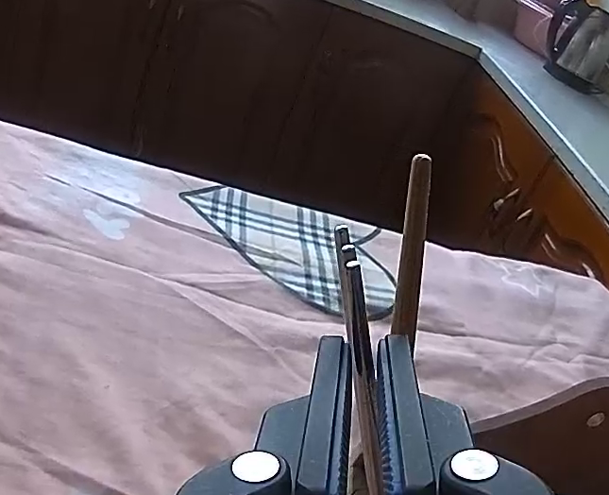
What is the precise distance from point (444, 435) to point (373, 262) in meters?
0.424

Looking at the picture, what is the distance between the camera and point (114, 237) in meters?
0.417

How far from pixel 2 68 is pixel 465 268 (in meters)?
1.210

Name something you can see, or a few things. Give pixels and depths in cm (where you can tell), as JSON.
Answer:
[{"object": "pink tablecloth", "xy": [50, 315], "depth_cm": 33.9}, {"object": "grey countertop", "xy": [591, 127]}, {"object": "taller wooden chopstick", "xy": [408, 247]}, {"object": "thin dark chopstick", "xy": [358, 304]}]

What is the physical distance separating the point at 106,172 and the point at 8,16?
0.986 meters

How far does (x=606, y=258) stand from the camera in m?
0.757

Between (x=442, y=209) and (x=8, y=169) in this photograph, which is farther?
(x=442, y=209)

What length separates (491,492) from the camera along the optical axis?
73 millimetres

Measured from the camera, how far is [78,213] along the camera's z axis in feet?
1.381

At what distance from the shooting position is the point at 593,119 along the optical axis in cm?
114.8

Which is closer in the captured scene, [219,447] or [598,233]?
[219,447]

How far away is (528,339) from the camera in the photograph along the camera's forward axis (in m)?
0.496

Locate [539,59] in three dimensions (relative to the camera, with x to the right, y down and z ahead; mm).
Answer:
(649, -517, 1468)

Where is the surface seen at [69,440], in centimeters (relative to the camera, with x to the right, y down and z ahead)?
(-12.6, 10.3, 28.1)

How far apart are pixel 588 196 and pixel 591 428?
748 mm

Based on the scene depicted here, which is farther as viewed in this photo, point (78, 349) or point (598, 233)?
point (598, 233)

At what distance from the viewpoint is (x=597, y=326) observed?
552 mm

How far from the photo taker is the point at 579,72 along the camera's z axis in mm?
1358
